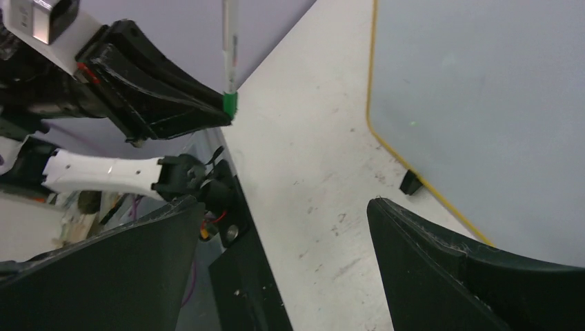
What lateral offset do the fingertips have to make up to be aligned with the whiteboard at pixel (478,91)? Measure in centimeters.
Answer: right by 15.7cm
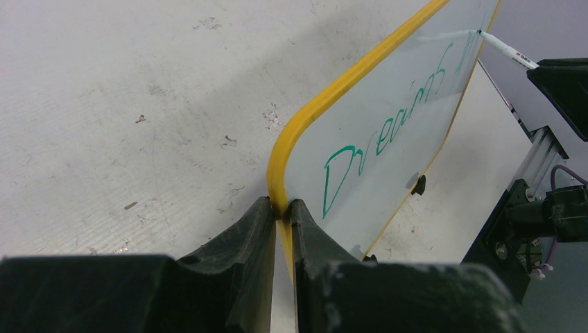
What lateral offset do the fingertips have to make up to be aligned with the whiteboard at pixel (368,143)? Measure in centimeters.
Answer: right by 5.3cm
